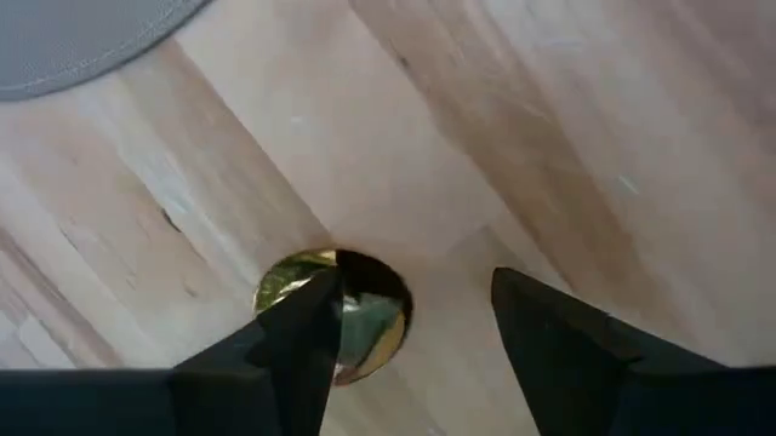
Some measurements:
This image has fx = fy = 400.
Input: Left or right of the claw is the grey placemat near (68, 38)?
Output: It's left for the grey placemat near (68, 38).
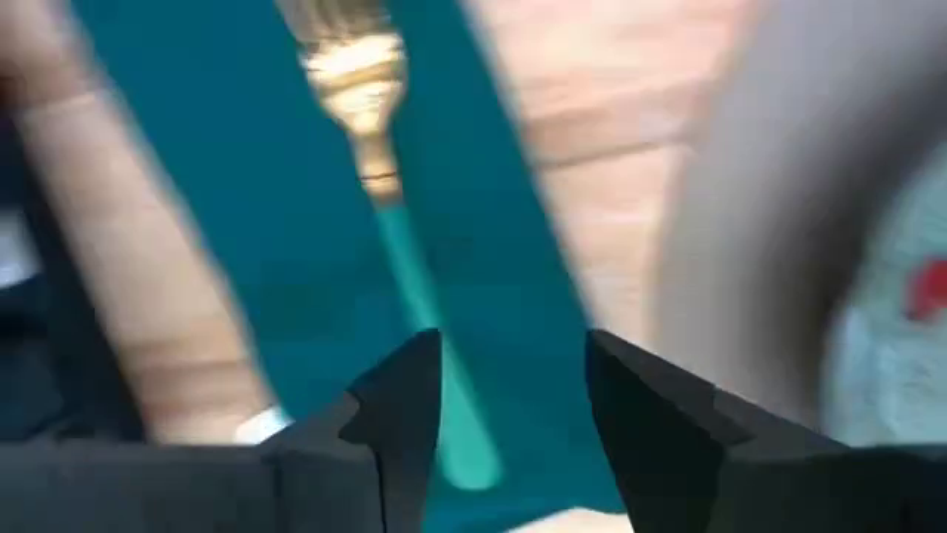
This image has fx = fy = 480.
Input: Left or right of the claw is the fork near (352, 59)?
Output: It's left for the fork near (352, 59).
